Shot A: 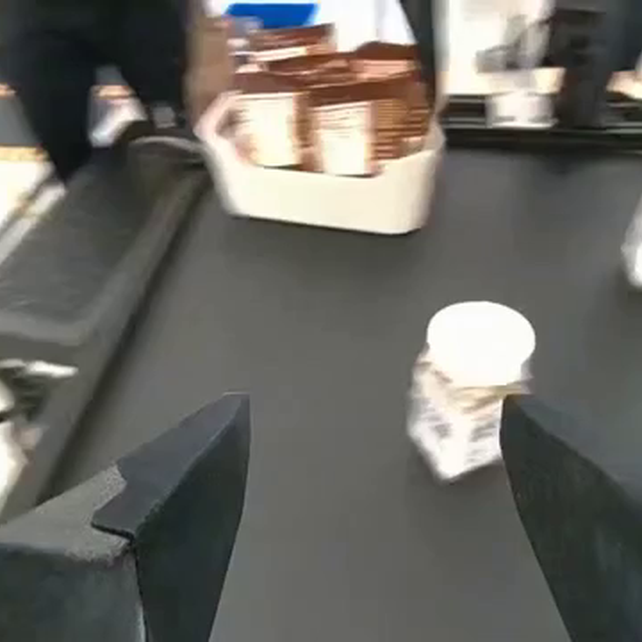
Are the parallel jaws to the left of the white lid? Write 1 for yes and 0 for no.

1

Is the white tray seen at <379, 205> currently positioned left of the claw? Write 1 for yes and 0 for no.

0

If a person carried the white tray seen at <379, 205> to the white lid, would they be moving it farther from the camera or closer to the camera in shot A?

closer

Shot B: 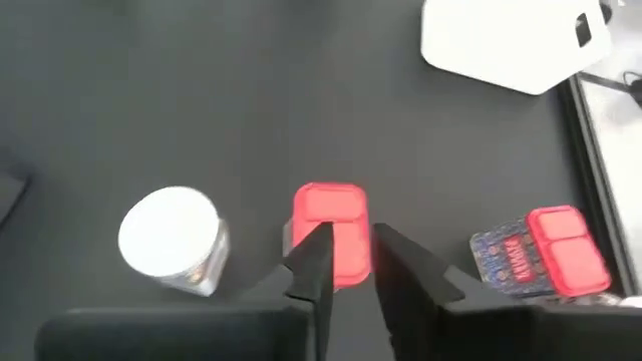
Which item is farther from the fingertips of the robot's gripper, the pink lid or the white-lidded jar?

pink lid

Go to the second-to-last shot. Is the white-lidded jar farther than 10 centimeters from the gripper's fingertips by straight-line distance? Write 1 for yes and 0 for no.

1

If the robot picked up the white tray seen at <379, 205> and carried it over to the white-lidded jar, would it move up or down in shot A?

down

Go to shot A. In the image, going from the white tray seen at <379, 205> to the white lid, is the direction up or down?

down

